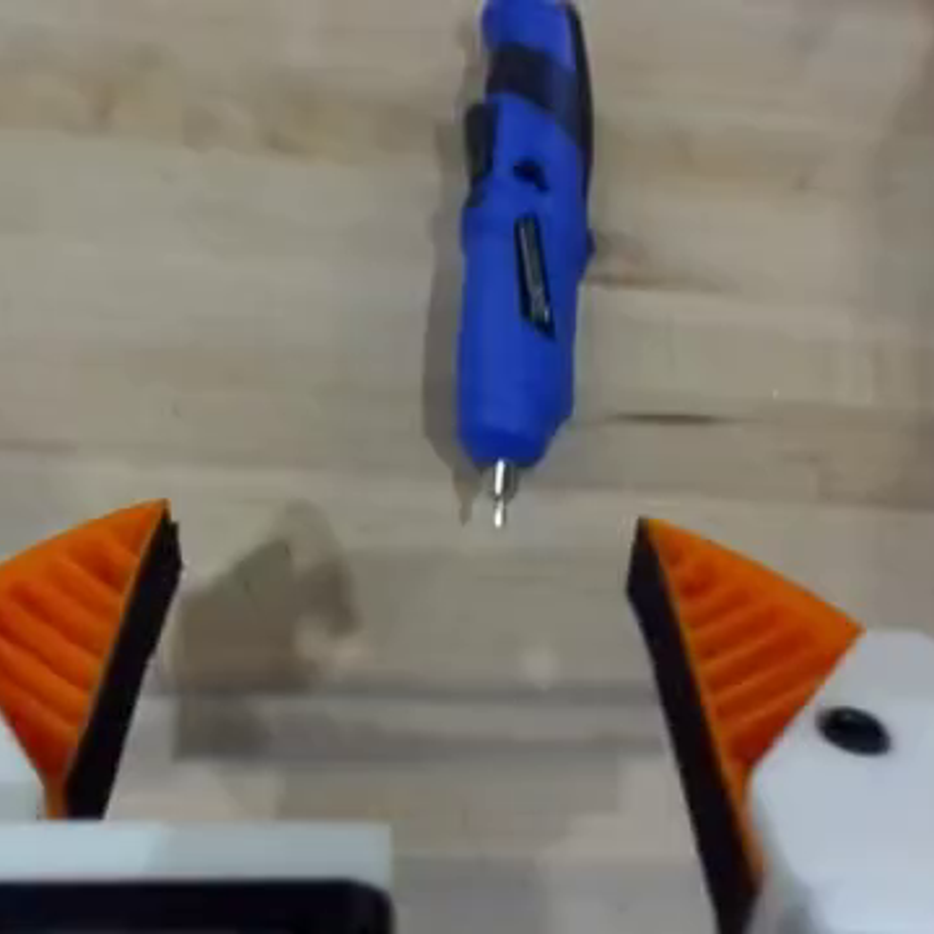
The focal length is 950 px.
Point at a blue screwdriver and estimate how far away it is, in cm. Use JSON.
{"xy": [527, 237], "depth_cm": 36.7}
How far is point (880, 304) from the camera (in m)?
0.44
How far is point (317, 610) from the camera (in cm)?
37.4
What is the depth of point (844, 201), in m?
0.44
